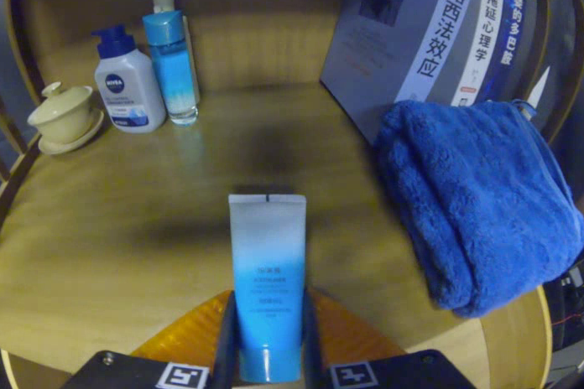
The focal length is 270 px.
Input: how wide would u say the tube is
A rough figure will do.
Output: about 3 centimeters
Input: Estimate the camera's range to the countertop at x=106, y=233. A rough figure will do.
Output: about 19 centimeters
Input: How far away does the lidded cup sit from the point where this was shot? A rough figure will do.
Output: about 22 centimeters
Input: Please report the distance between the lens and the tube. A rough figure will do.
Output: about 12 centimeters
Input: I'd like the distance from the camera to the folded towel. A rough figure will do.
Output: about 13 centimeters
